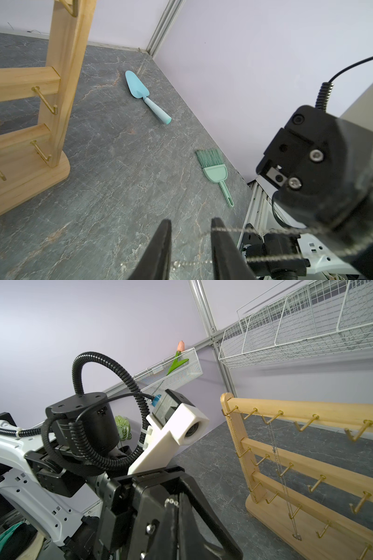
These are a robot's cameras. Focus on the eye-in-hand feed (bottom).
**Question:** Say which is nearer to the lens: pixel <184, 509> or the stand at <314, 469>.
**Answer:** pixel <184, 509>

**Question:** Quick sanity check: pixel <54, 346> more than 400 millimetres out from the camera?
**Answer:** yes

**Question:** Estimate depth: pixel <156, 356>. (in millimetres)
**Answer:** 682

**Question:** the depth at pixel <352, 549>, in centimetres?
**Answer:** 28.0

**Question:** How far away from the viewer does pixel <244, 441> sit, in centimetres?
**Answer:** 32.4

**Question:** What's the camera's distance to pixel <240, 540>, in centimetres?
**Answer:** 36.2

